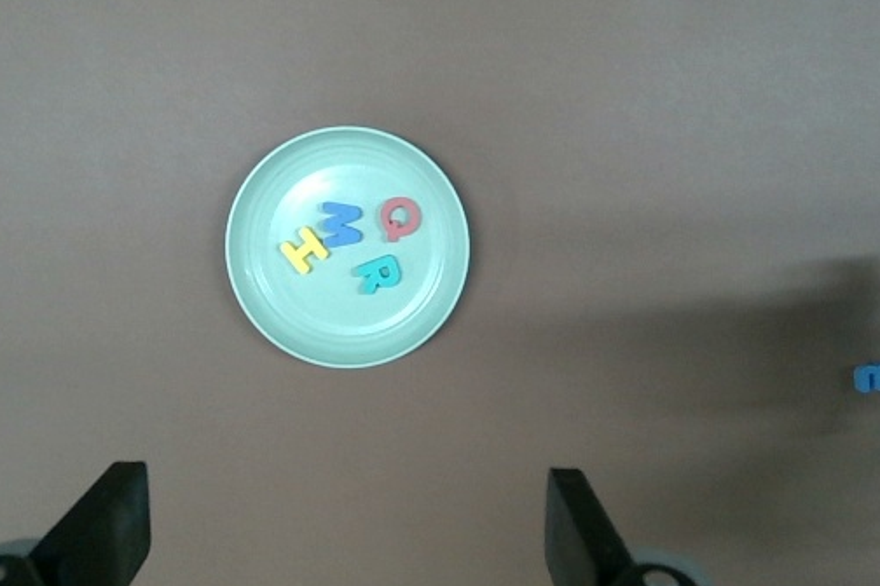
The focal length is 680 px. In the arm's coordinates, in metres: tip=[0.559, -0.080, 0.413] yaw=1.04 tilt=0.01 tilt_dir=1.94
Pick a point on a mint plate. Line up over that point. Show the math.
Mint plate: at (301, 309)
Where the gripper would land: (377, 281)
Offset right in the image ≈ -0.065 m
Offset up in the image ≈ -0.024 m
Image right, in the arm's axes = (cos(yaw), sin(yaw)) = (cos(1.04), sin(1.04)) = (0.506, 0.862)
Image up, in the arm's axes = (-sin(yaw), cos(yaw)) = (-0.862, 0.506)
Move = offset right × image right + offset up × image up = -0.065 × (0.506, 0.862) + (-0.024) × (-0.862, 0.506) = (-0.012, -0.068) m
New position = tip + move = (0.559, -0.080) + (-0.012, -0.068) = (0.547, -0.148) m
Length of the move = √((-0.012)² + (-0.068)²) = 0.069 m
Lined up before moving (within 0.02 m)? 0.069 ≥ 0.02, so no
